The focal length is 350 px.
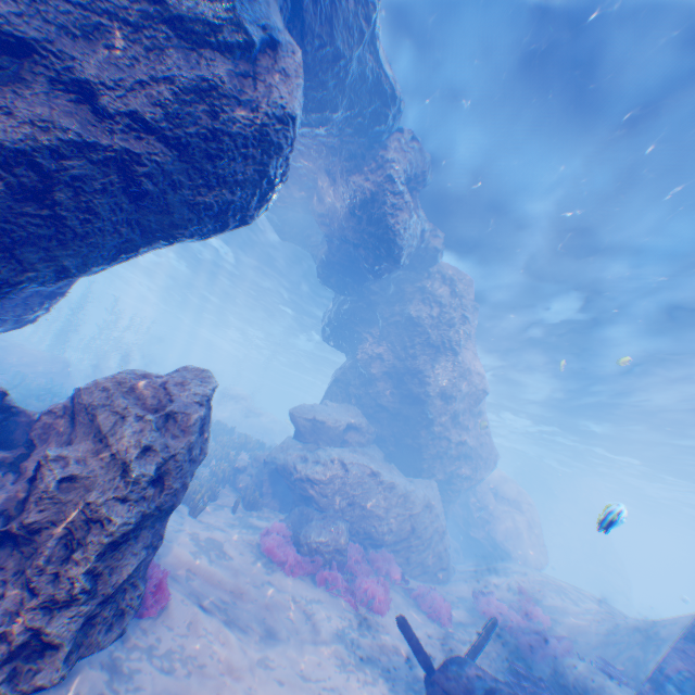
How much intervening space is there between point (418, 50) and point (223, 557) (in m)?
13.5

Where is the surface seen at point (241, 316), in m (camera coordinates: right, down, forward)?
(-11.89, -3.48, 39.03)

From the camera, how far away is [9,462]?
15.9ft

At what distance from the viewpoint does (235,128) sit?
484 cm

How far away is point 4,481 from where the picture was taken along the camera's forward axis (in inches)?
174

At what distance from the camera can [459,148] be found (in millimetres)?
10500

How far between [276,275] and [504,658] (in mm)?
22489

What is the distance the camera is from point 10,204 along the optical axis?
12.7 ft

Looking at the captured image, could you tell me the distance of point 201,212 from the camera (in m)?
5.36

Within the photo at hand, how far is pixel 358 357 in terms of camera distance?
15852mm

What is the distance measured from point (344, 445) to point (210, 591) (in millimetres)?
8490

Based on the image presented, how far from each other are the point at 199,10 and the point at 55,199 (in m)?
2.89

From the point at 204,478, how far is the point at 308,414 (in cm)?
499

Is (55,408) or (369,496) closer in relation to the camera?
(55,408)

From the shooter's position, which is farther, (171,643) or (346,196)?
(346,196)

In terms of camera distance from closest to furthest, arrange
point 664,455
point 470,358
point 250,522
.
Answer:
point 250,522
point 470,358
point 664,455

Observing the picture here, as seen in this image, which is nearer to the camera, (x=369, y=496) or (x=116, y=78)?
(x=116, y=78)

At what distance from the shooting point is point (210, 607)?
22.6ft

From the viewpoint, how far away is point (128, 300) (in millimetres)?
58844

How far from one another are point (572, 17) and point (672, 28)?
179 cm

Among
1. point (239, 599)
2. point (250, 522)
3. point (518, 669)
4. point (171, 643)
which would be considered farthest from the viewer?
point (250, 522)

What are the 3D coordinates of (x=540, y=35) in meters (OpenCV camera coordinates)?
(4.13, -6.69, 7.44)

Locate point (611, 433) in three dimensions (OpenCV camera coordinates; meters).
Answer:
(20.57, 6.72, 27.03)
